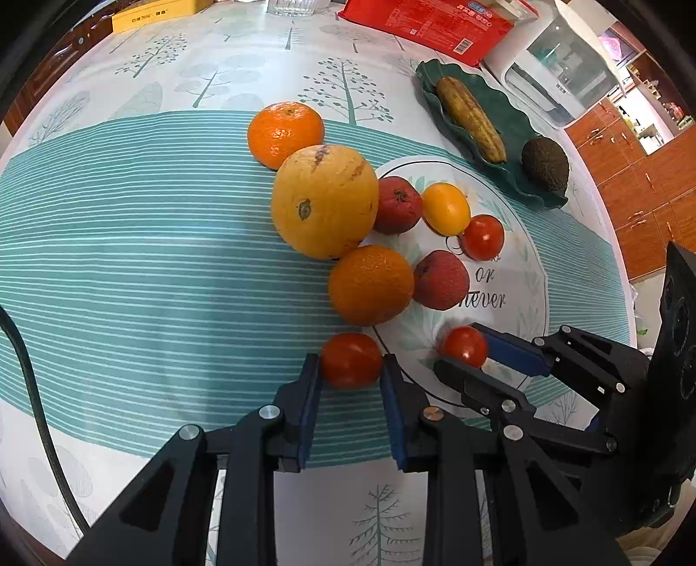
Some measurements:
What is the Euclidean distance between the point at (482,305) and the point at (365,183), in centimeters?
12
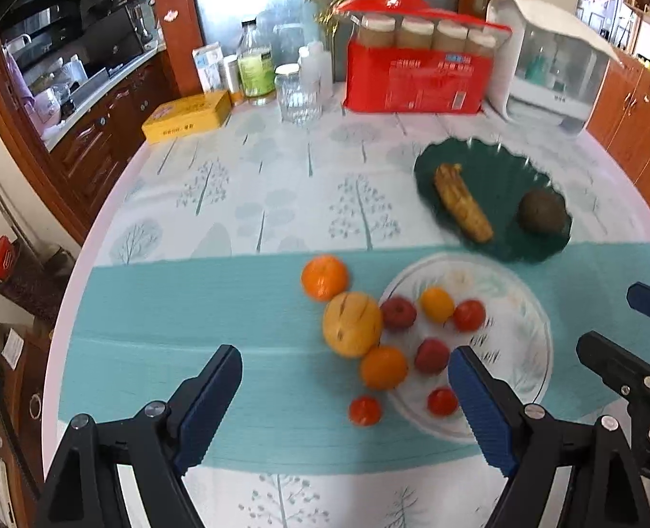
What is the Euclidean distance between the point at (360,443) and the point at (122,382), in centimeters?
26
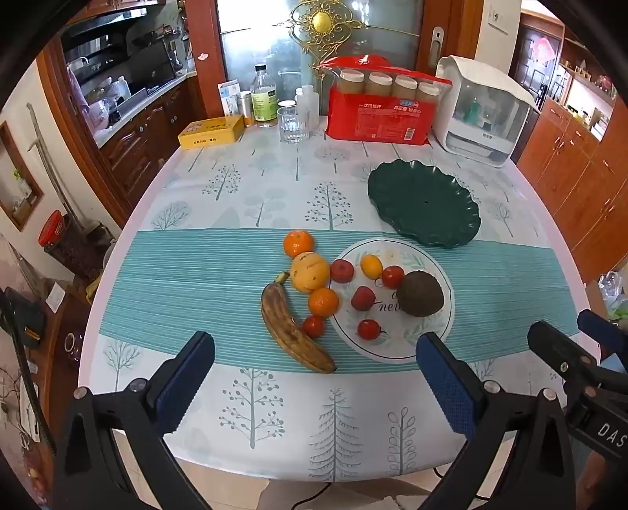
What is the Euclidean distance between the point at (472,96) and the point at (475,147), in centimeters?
16
